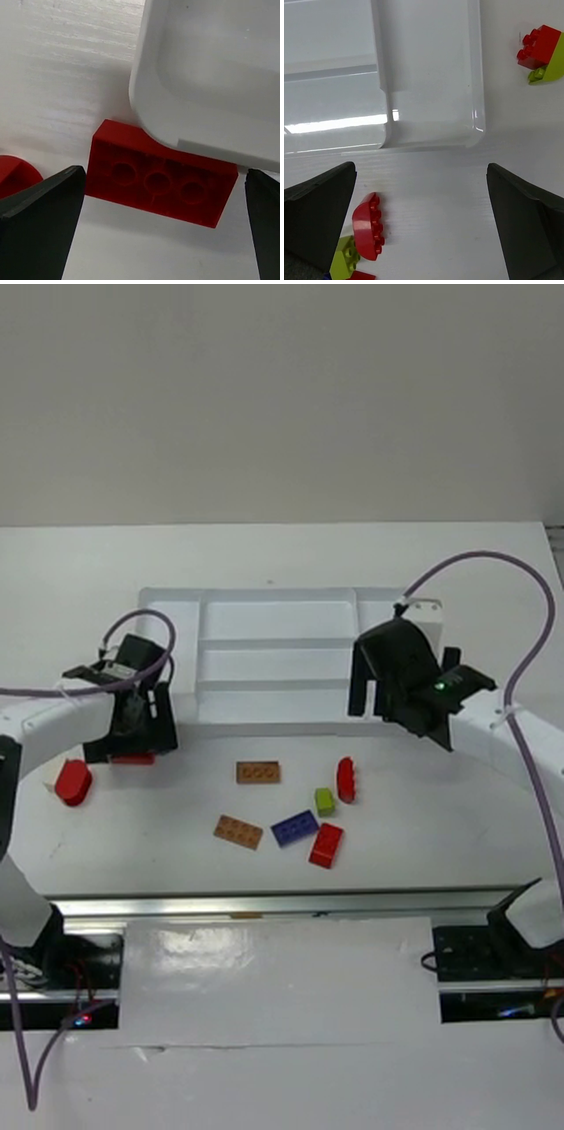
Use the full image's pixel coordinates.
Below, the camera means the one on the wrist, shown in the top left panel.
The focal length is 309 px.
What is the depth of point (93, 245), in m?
0.186
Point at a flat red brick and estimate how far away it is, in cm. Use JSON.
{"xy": [158, 184], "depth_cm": 13.9}
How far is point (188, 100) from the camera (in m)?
0.139
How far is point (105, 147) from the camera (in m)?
0.130
